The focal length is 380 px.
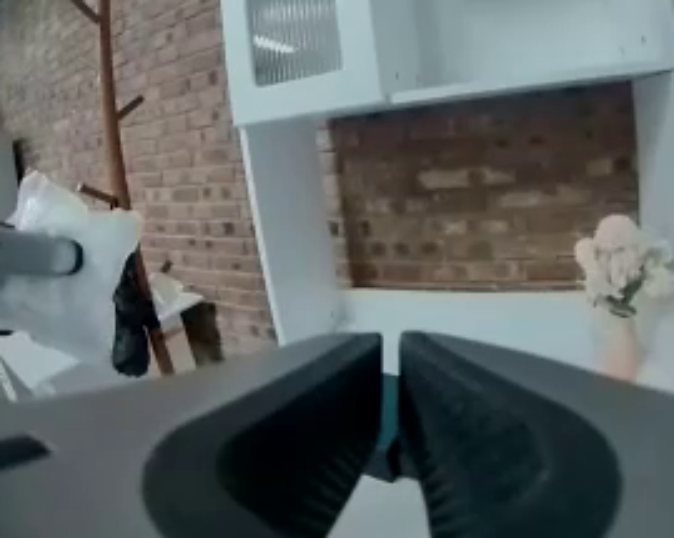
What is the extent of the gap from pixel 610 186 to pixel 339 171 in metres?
0.640

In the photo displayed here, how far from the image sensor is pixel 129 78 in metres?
1.222

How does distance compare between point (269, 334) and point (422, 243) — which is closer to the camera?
point (422, 243)

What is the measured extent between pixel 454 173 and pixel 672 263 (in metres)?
0.493

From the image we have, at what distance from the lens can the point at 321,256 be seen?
0.914 meters

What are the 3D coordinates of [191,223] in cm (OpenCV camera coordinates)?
(-50.0, -13.7, 129.1)

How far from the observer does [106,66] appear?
2.181 ft

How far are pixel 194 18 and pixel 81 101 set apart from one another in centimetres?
81.5

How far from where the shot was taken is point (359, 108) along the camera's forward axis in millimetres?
582

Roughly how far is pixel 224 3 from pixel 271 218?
1.380ft

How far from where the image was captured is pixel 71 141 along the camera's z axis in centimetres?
155.7

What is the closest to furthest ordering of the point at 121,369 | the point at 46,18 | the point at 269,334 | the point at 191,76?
1. the point at 121,369
2. the point at 191,76
3. the point at 269,334
4. the point at 46,18

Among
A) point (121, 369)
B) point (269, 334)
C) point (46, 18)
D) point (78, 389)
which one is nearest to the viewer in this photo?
point (121, 369)

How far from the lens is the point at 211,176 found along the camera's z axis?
1.167 m

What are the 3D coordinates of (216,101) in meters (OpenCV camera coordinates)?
(-0.378, -0.485, 1.053)

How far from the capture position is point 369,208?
3.099 feet

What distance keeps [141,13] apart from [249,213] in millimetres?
841

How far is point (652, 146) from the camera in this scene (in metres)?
0.464

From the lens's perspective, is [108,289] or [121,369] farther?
[121,369]

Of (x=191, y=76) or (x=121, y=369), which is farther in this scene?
(x=191, y=76)

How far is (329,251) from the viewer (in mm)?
943

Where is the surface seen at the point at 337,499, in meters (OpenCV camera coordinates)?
(-0.001, 0.064, 0.105)

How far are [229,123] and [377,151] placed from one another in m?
0.484
